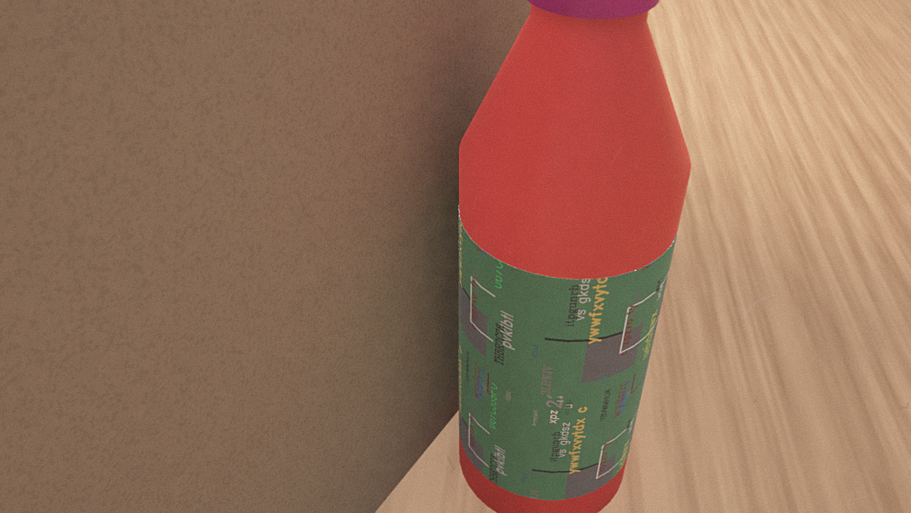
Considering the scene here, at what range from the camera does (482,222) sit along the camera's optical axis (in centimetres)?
18.7

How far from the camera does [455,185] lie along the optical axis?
22.2cm

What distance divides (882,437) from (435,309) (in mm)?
171

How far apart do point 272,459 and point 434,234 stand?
0.076 metres

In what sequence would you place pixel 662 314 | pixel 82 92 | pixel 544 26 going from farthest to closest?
pixel 662 314 → pixel 544 26 → pixel 82 92

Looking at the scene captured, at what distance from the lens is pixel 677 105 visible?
0.474 meters

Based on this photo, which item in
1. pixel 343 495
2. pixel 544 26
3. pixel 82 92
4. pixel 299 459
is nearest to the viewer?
pixel 82 92

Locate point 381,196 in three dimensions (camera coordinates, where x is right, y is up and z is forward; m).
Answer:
(-0.018, 0.015, 0.190)

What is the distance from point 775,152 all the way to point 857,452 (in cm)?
20.6

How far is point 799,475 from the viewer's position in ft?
0.864

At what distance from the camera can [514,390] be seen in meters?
0.212

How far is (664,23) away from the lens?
22.61 inches

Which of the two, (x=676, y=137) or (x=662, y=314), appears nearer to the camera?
(x=676, y=137)

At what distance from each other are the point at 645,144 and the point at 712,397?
0.153 m

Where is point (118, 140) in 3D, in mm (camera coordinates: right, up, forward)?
(-53, 18, 120)

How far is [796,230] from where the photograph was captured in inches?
14.68

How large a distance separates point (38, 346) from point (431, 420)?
6.43 inches

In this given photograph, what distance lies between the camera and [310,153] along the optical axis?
16.1 centimetres

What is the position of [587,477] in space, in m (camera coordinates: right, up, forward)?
(0.040, -0.068, 0.235)

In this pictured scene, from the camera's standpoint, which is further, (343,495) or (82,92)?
(343,495)

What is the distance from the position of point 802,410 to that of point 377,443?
0.527 ft

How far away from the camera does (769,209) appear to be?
38.7 centimetres
